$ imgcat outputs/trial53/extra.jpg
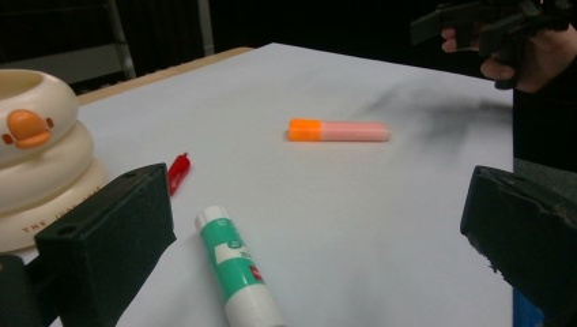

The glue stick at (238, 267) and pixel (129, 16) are 2399 millimetres apart.
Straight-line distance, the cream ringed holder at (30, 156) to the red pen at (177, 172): 105 millimetres.
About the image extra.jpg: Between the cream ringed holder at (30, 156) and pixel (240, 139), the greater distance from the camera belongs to pixel (240, 139).
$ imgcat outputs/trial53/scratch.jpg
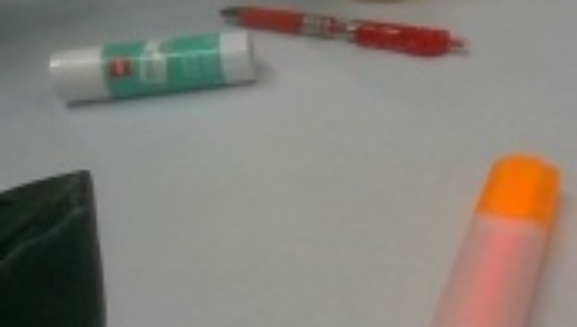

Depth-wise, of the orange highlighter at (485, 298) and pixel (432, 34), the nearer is the orange highlighter at (485, 298).
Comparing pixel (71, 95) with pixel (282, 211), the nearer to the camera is pixel (282, 211).
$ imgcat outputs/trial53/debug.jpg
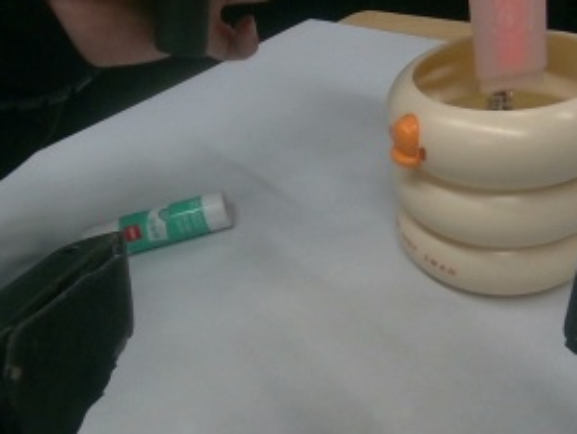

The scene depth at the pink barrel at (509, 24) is 176 millimetres.
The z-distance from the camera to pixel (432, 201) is 197 millimetres.
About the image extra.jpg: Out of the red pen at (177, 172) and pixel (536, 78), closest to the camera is the red pen at (177, 172).
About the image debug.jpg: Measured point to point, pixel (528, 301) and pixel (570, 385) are 44 millimetres apart.
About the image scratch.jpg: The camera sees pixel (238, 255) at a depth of 267 millimetres.
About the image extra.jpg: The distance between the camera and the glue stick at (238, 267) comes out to 165 millimetres.
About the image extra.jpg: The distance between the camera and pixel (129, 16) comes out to 2027 millimetres.
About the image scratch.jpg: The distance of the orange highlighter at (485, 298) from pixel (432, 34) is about 187 millimetres.
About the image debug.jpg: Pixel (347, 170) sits 331 millimetres from the camera.
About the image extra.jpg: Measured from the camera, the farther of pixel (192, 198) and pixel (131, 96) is pixel (131, 96).
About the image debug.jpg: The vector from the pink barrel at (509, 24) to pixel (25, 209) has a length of 388 millimetres.
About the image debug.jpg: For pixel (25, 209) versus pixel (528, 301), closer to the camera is pixel (528, 301).
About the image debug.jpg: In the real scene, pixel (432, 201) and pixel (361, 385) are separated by 88 millimetres, point to point.
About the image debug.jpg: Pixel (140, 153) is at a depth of 427 millimetres.
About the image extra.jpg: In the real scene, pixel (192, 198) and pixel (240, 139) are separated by 105 millimetres, point to point.
